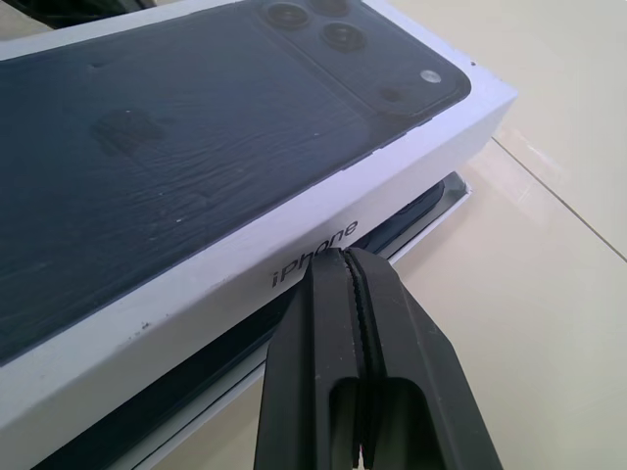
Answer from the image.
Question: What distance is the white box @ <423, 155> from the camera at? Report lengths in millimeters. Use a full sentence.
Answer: The estimated depth of the white box @ <423, 155> from the camera is 103 mm.

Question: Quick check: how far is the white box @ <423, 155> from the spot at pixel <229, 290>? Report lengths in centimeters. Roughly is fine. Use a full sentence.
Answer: The segment joining the white box @ <423, 155> and the spot at pixel <229, 290> has a length of 6 cm.

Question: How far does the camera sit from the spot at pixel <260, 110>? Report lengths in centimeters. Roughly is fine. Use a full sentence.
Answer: The spot at pixel <260, 110> lies at roughly 10 cm from the camera.

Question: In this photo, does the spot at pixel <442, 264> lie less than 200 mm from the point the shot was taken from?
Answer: yes

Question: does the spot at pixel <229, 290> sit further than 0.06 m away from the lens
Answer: yes

